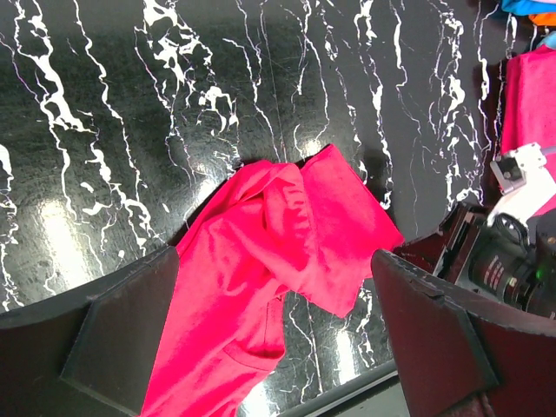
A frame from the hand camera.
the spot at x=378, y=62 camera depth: 0.385 meters
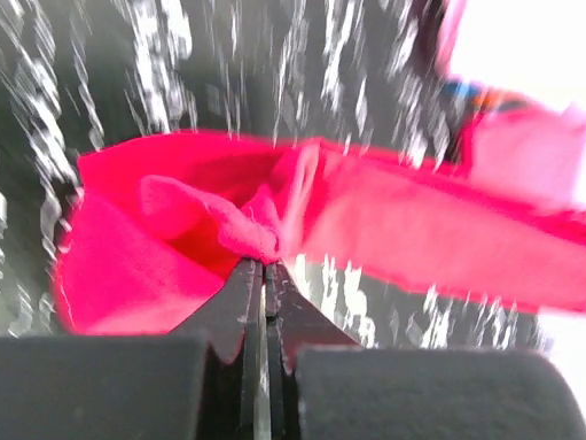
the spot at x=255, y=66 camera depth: 0.488 meters
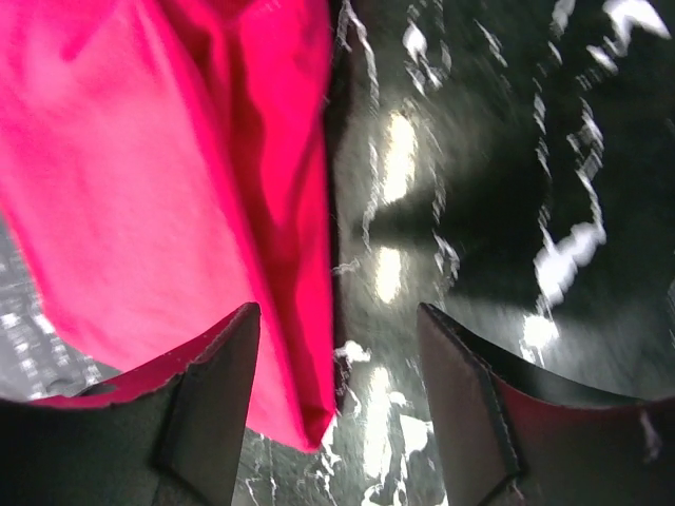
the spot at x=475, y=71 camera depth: 0.124 meters
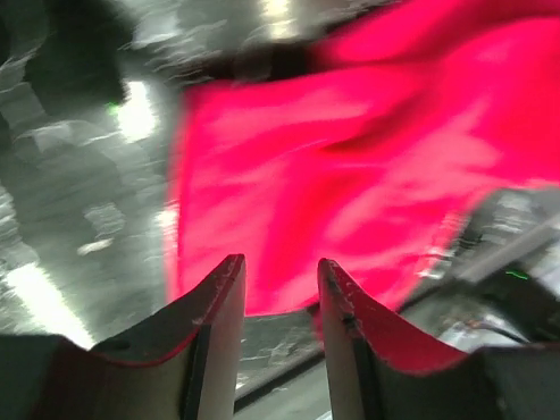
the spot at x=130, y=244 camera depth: 0.206 meters
